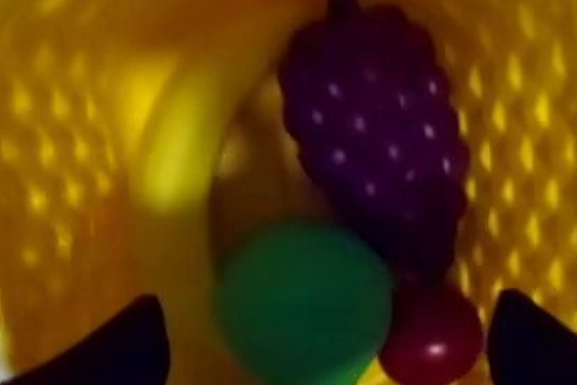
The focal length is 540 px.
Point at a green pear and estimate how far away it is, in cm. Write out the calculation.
Pixel: (301, 305)
Edges: (249, 240), (363, 371)
Apparent span = √((363 − 249)² + (371 − 240)²) = 174 px
Real span ≈ 5.7 cm
Distance from the camera = focal length × real span / apparent span = 540 × 5.7 / 174 = 17.7 cm
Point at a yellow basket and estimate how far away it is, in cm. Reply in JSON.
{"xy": [35, 141], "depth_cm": 12.7}
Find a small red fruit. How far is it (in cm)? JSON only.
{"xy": [432, 338], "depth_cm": 17.8}
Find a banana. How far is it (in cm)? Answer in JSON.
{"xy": [176, 141], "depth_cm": 17.0}
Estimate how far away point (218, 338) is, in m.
0.174
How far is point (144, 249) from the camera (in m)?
0.170
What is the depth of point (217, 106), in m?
0.176
